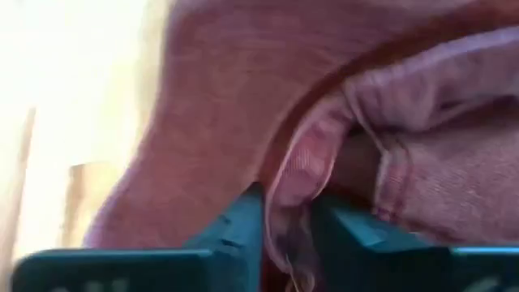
Please give the horizontal and the vertical move that line up the jaws with the maroon hat at (299, 191). Reply in plain English. Jog 0.2 cm right and 0.7 cm up.
